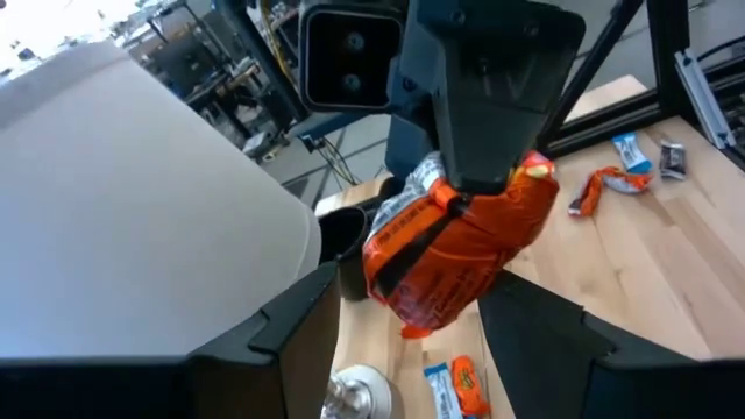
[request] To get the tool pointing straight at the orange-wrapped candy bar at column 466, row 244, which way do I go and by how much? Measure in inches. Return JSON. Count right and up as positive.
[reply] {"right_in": 0.5, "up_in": 0.7}
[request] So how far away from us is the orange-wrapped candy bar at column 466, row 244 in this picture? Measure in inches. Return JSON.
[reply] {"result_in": 3.5}
